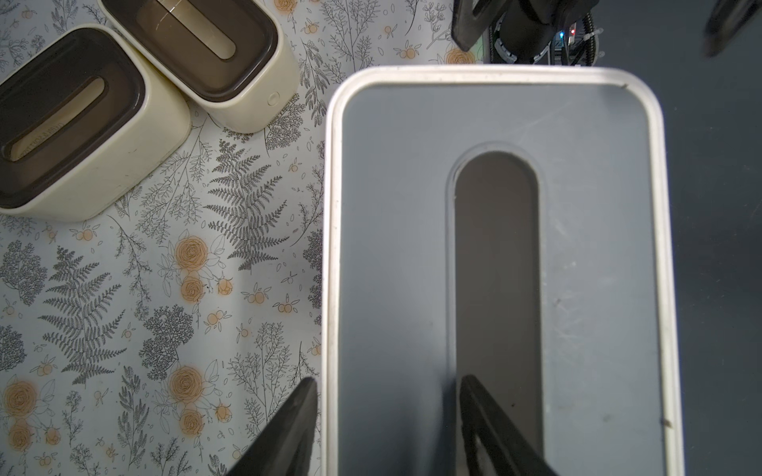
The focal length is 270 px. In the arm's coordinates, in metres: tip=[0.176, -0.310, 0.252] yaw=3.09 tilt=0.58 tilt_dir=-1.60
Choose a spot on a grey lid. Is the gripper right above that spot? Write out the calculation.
Grey lid: at (215, 76)
Spot straight below the gripper: (385, 388)
Error right in the image ≈ -0.175 m
Error up in the image ≈ 0.222 m
Image right, in the arm's axes = (cos(yaw), sin(yaw)) = (cos(3.09), sin(3.09)) = (-0.999, 0.052)
Image up, in the arm's axes = (-sin(yaw), cos(yaw)) = (-0.052, -0.999)
Move = error right · image right + error up · image up = -0.175 · (-0.999, 0.052) + 0.222 · (-0.052, -0.999) = (0.163, -0.231) m
New position = tip + move = (0.176, -0.310) + (0.163, -0.231) = (0.339, -0.541) m
Distance to move = √(0.163² + (-0.231)²) = 0.283 m
Lined up (within 0.02 m)? 0.283 ≥ 0.02, so no
